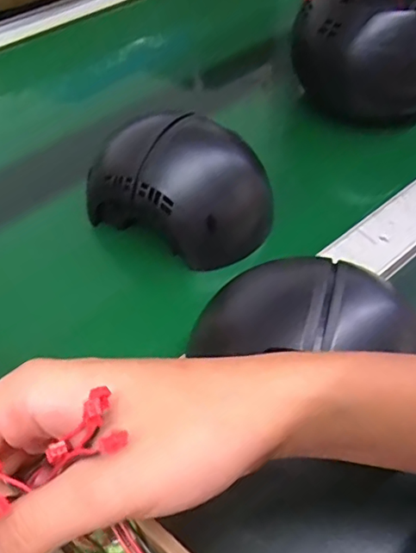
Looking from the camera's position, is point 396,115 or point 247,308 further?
point 396,115

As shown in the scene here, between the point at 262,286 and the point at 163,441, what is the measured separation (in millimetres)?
143

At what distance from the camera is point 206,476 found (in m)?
0.159

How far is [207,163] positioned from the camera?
0.351 m

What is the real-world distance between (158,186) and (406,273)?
166mm

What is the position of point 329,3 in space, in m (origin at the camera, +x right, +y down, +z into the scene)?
(0.090, -0.202, 0.416)

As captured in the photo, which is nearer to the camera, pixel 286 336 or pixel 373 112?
pixel 286 336

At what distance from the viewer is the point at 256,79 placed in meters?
0.513

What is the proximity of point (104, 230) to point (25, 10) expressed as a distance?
0.375m

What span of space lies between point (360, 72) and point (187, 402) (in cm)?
35.2

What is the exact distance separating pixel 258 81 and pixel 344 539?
39.9 cm

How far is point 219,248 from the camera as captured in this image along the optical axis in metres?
0.352

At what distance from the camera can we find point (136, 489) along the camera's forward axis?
0.151 metres

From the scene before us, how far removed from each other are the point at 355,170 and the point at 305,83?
91 mm

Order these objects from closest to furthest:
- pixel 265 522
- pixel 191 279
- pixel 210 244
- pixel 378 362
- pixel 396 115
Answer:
pixel 378 362
pixel 265 522
pixel 210 244
pixel 191 279
pixel 396 115

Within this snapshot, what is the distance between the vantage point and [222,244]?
35.2 cm

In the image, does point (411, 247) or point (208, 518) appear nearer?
point (208, 518)

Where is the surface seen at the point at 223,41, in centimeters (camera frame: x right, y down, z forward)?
(2.3, -33.6, 80.4)

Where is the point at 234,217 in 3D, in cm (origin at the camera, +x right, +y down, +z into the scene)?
(1.7, -3.7, 35.2)

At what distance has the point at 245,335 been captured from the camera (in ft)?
0.924

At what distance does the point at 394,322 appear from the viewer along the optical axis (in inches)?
10.58

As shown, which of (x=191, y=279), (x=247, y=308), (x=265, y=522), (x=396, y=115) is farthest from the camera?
(x=396, y=115)

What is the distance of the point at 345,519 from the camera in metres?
0.251
